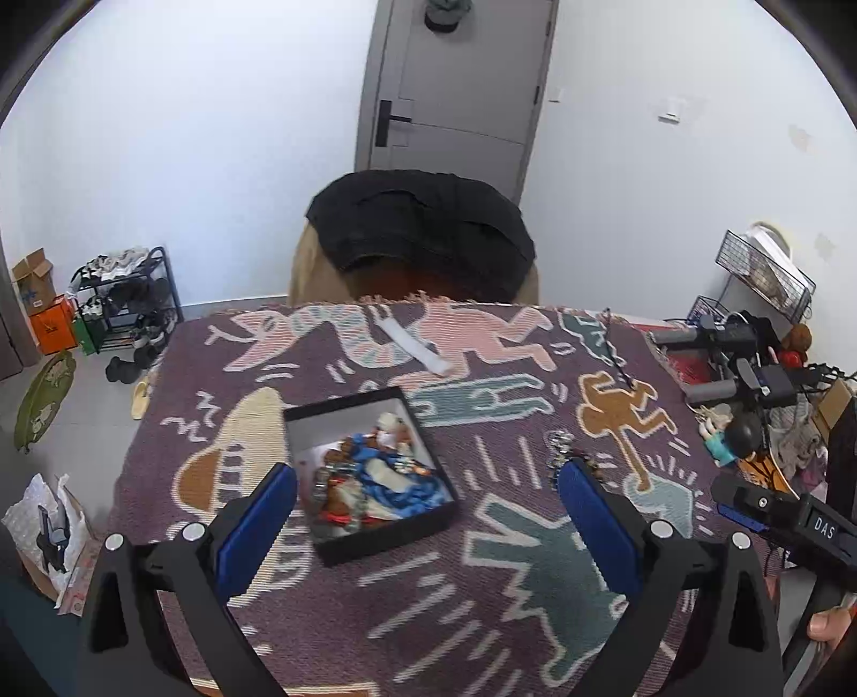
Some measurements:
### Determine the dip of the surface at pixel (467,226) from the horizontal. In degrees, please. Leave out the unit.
54

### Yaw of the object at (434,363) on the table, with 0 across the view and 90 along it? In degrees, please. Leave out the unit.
47

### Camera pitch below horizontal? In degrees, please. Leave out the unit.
38

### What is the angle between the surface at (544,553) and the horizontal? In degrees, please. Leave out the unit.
0

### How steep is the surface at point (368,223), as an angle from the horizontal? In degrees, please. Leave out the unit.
34

